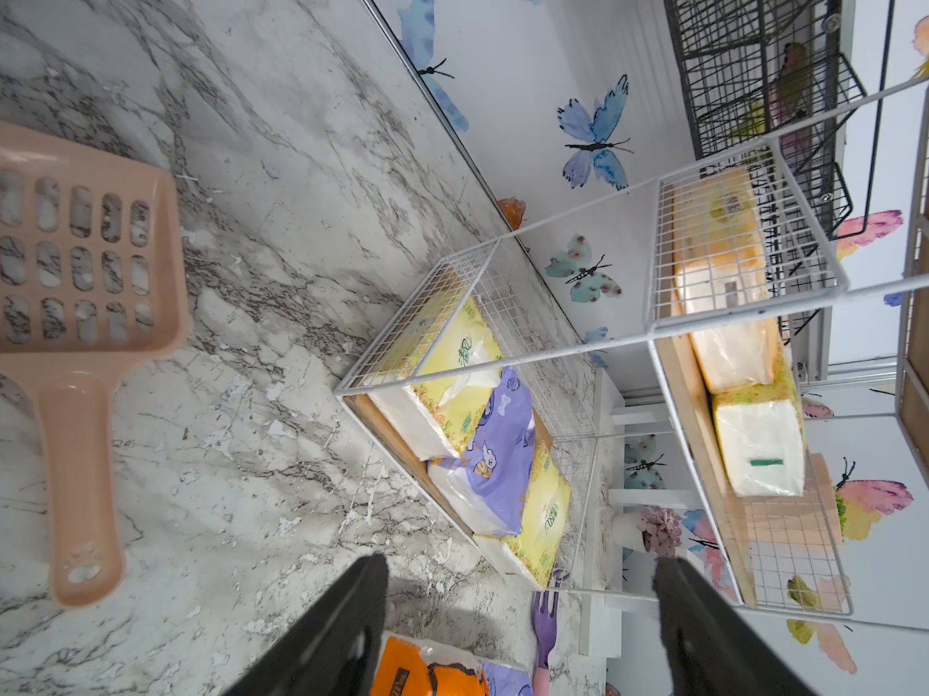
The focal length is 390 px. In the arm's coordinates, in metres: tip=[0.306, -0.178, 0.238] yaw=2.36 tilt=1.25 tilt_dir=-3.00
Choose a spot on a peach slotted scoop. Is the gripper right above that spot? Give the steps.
Peach slotted scoop: pixel (72, 258)
Where the gripper would land: (132, 549)
Gap right in the picture: about -0.060 m
Gap up in the picture: about 0.122 m
Picture right, in the arm's axes = (cos(yaw), sin(yaw)) = (cos(2.36), sin(2.36)) = (-0.710, 0.704)
Picture up, in the arm's axes = (-sin(yaw), cos(yaw)) = (-0.704, -0.710)
Move = gap right * picture right + gap up * picture up = -0.060 * (-0.710, 0.704) + 0.122 * (-0.704, -0.710) = (-0.043, -0.129) m
New position = tip + move = (0.306, -0.178) + (-0.043, -0.129) = (0.263, -0.307) m
Length of the move = sqrt((-0.043)^2 + (-0.129)^2) = 0.136 m
Lined up (within 0.02 m)? 0.136 >= 0.02, so no
